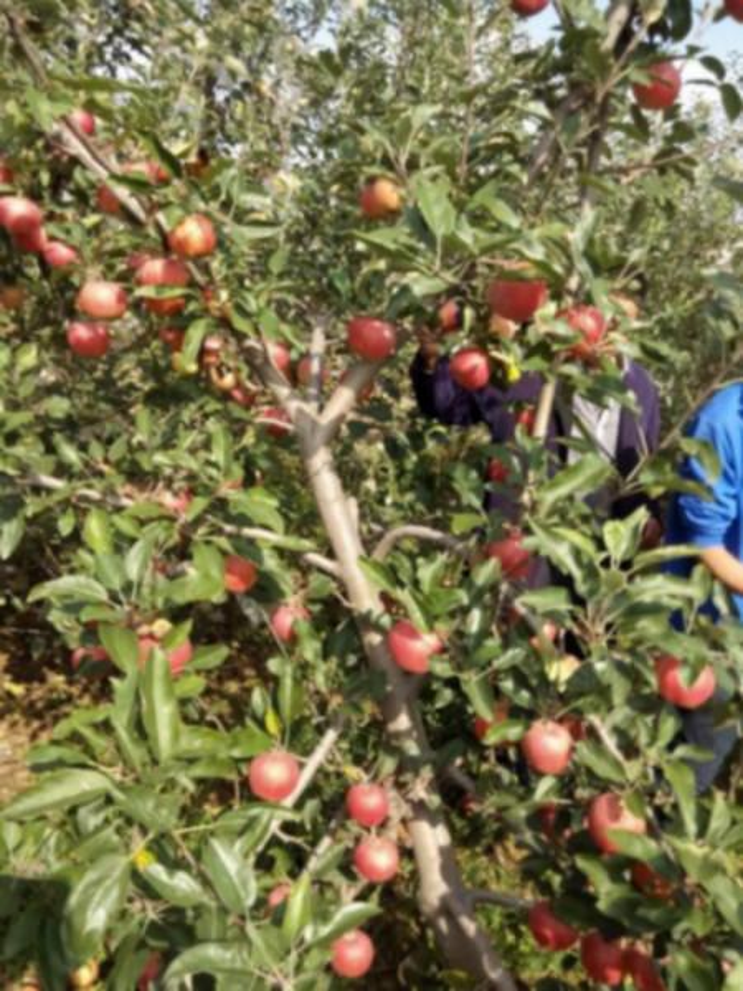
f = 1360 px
the ripe apple at (679, 687) breadth (m): 0.08
grip width for the red apple at (611, 820) (m): 0.08
nearer item, the person in dark purple jacket at (525, 392) vs the red apple at (611, 820): red apple
